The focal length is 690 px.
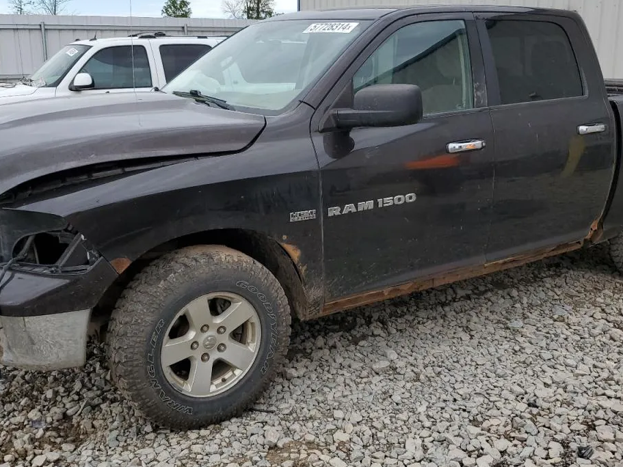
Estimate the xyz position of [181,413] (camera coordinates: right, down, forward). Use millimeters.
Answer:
(-588, 814, 3149)

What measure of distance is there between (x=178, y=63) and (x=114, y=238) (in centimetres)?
599

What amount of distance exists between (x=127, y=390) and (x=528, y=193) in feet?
8.32

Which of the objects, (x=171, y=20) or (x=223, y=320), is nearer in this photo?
(x=223, y=320)

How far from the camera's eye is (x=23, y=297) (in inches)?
109

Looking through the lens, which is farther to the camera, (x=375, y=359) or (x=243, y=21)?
(x=243, y=21)

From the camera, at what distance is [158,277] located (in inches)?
118

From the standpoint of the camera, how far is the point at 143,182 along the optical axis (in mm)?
2902

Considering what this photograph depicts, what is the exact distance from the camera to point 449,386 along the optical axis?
3.68 m

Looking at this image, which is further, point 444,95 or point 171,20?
point 171,20

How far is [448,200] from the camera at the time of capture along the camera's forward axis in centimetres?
375

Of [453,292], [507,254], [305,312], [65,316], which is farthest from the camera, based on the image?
[453,292]

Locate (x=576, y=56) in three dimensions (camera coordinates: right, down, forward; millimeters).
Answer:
(1722, -1153, 4447)

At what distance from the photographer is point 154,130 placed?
10.1ft

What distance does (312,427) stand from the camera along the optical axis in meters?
3.30

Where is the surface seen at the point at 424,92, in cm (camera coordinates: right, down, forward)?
(62, -77, 375)

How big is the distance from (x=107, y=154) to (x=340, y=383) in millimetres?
1725

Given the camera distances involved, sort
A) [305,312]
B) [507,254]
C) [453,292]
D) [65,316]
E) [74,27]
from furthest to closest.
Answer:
[74,27] → [453,292] → [507,254] → [305,312] → [65,316]

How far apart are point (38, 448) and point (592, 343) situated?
10.3 ft

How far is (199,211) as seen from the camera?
3003mm

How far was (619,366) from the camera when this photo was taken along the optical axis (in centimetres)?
390

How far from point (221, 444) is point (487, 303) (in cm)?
235

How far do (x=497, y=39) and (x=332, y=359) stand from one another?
212 centimetres
